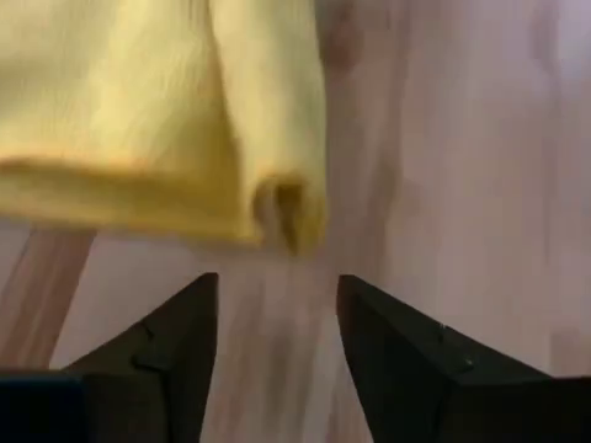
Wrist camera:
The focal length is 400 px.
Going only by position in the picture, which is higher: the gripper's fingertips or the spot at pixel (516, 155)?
In the picture, the spot at pixel (516, 155) appears higher than the gripper's fingertips.
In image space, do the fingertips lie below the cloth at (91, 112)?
Yes.
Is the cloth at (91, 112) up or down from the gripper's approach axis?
It's up.
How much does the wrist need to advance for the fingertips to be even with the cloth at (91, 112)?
Around 1.1 in forward.
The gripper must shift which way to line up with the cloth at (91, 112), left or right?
Going by the photo, left.
